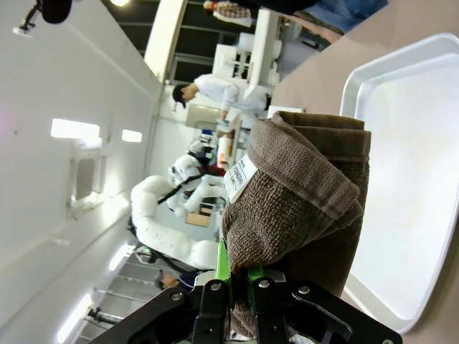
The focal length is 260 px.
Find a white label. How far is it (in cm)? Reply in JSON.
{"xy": [242, 177], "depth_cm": 12.4}
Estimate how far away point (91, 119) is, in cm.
287.5
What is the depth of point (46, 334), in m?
1.943
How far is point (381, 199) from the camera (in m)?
0.340
